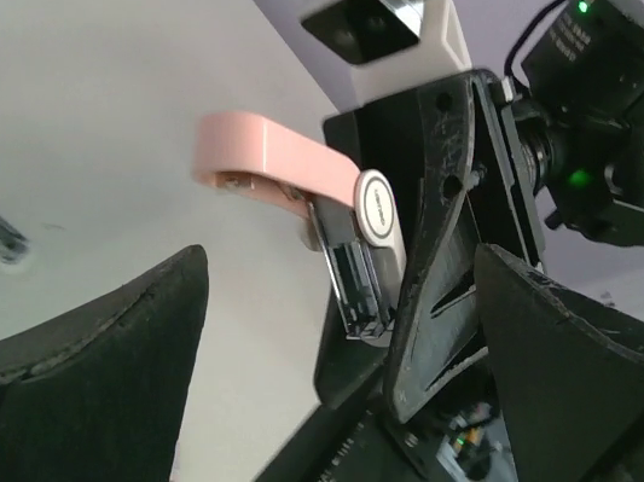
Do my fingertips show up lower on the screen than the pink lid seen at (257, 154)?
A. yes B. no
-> A
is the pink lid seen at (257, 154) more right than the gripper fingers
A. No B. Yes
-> A
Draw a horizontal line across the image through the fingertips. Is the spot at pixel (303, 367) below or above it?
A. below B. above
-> A
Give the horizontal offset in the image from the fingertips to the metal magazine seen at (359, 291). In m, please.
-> right 0.006 metres
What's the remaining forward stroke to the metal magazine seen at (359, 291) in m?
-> 0.008 metres
